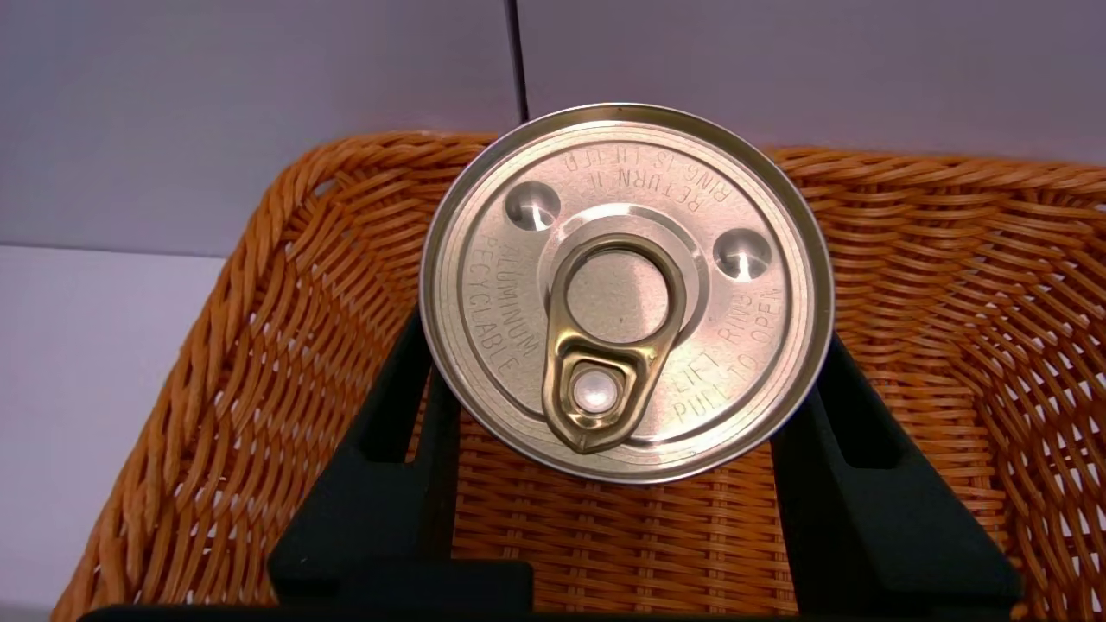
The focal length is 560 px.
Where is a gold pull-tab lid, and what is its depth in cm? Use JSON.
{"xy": [600, 372], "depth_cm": 8.8}
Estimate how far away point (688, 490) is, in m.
0.21
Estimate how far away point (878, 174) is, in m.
0.18
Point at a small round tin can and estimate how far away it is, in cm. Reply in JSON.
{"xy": [627, 277], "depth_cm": 9.3}
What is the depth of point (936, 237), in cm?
19.5
